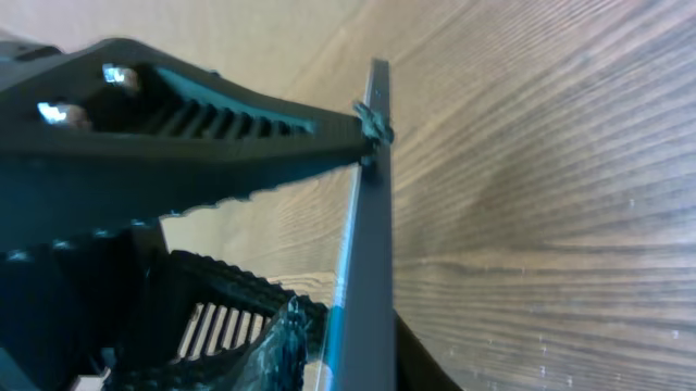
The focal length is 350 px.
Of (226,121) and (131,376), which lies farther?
(131,376)

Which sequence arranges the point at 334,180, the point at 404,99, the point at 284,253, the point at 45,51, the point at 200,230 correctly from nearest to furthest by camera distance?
1. the point at 45,51
2. the point at 404,99
3. the point at 334,180
4. the point at 284,253
5. the point at 200,230

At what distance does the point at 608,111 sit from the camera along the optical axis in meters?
0.181

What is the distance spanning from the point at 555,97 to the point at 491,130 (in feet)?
0.146

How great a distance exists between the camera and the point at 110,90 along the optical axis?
0.251 ft

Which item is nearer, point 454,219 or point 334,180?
point 454,219

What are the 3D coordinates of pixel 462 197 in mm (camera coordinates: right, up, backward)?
(84, -2, -251)

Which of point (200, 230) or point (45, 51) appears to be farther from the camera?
point (200, 230)

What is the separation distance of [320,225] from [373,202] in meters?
0.355

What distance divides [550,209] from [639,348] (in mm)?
74

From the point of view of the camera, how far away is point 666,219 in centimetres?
15.1

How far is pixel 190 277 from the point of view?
0.142 m

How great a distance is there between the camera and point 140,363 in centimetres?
11.5

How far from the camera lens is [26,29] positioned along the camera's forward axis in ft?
2.088

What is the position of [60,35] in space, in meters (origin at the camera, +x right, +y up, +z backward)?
(-0.519, 0.289, -0.637)

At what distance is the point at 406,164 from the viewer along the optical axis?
12.46 inches

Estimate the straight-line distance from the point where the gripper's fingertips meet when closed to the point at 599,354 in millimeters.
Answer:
138

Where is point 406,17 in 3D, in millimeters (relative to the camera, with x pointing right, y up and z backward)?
(67, 192, -383)

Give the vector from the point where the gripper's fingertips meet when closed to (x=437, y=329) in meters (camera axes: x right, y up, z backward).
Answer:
(0.063, -0.058, -0.145)

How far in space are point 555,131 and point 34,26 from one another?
33.03 inches

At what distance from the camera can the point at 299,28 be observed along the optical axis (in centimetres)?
55.7

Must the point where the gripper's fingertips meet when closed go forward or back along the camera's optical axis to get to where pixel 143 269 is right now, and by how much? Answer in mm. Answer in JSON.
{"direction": "forward", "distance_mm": 33}

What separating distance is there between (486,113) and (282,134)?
0.209 metres

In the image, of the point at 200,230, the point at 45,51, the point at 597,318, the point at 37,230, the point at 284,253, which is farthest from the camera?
the point at 200,230

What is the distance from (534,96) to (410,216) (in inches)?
4.99

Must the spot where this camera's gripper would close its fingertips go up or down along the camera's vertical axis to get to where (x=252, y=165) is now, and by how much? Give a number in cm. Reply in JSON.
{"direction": "up", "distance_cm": 4.0}

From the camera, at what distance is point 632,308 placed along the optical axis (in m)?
0.152
